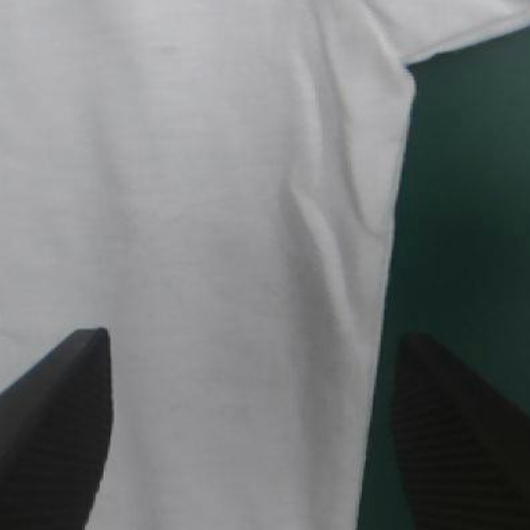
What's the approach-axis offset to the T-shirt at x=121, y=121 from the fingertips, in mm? 64
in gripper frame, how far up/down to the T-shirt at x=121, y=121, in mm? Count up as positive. 33
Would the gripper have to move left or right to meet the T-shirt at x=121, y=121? left
